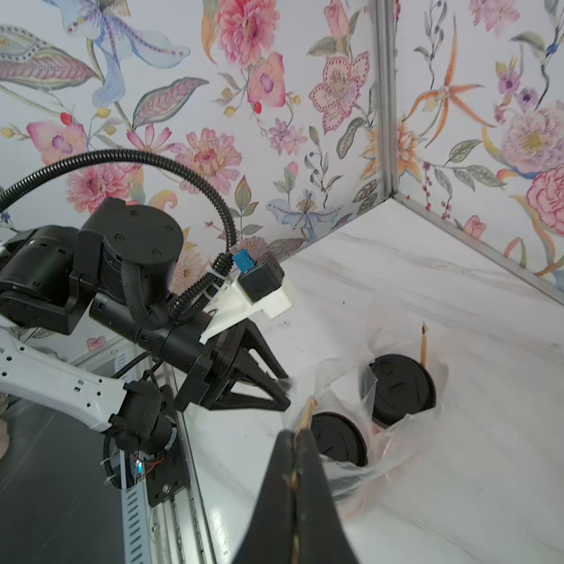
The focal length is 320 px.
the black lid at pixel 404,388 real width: 6.6 cm
